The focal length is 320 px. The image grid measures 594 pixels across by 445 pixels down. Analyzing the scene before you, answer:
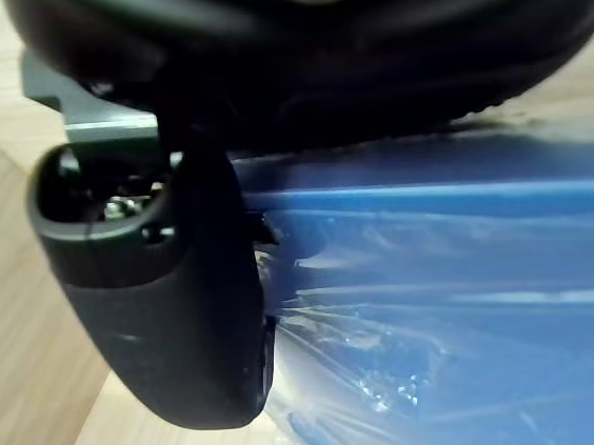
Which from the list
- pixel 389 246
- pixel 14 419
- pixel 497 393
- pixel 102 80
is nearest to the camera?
pixel 102 80

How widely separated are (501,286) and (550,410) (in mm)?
49

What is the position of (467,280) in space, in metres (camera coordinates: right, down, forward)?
(0.035, 0.012, 0.064)

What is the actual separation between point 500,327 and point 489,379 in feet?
0.11

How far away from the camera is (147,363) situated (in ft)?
0.20

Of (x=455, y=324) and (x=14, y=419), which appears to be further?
(x=14, y=419)

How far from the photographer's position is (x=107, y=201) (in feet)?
0.17

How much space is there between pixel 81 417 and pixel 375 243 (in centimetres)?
41.5

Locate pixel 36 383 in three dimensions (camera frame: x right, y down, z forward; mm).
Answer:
(-241, 149, 283)

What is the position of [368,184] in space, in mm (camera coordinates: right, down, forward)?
(14, -7, 61)

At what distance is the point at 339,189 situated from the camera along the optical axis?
0.212 ft

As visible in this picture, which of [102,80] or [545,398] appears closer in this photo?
[102,80]

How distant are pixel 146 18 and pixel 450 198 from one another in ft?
0.16

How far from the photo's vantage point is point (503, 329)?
7.4cm

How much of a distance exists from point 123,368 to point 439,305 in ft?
0.23

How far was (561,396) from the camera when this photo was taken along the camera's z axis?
0.08m

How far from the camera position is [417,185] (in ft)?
0.18

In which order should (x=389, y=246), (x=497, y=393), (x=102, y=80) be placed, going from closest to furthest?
(x=102, y=80)
(x=389, y=246)
(x=497, y=393)

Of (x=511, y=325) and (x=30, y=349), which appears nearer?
(x=511, y=325)

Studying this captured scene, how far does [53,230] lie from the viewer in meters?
0.05

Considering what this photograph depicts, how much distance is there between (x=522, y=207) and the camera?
0.160 ft

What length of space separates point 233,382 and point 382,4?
0.07 m

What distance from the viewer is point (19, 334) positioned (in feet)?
0.89
